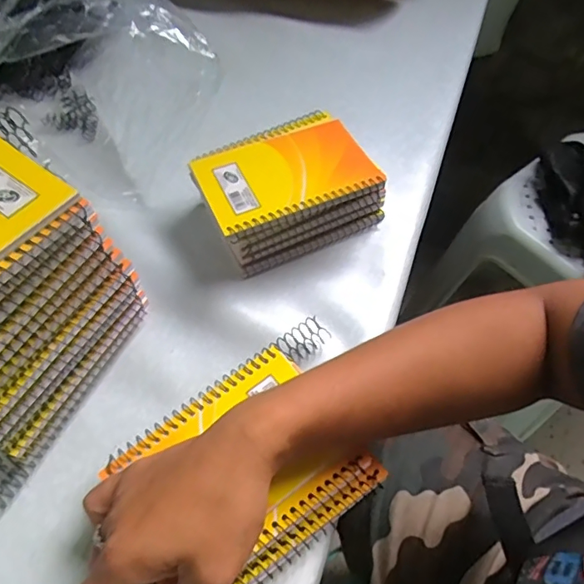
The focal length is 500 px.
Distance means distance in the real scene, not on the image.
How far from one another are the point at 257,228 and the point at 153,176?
13.5 centimetres

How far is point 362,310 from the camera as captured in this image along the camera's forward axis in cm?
38.1

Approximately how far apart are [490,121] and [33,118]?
3.697ft

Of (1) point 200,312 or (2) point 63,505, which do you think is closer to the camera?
(2) point 63,505

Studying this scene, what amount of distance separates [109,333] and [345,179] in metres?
0.203

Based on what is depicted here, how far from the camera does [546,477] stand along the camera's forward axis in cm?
45.5

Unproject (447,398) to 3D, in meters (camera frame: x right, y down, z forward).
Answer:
(0.089, 0.061, 0.287)

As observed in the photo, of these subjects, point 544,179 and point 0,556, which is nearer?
point 0,556

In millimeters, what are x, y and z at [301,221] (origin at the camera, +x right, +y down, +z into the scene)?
(7, -53, 376)

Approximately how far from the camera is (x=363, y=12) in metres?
0.604

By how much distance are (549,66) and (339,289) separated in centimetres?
101.2

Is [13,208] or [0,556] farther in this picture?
[0,556]

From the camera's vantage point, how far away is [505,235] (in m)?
0.730

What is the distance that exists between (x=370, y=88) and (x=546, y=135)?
3.036ft

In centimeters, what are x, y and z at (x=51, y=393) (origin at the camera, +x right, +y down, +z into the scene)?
(-15.0, 6.4, 31.3)

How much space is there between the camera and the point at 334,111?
505mm

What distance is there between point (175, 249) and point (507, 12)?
962 mm

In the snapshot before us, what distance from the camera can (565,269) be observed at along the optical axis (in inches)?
27.15

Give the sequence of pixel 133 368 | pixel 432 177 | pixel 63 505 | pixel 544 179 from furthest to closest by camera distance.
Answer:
1. pixel 544 179
2. pixel 432 177
3. pixel 133 368
4. pixel 63 505

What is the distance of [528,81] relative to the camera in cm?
114.7

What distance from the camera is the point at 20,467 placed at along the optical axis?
0.306 meters

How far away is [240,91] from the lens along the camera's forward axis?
0.499 meters

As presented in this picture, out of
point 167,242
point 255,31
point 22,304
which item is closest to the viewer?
point 22,304
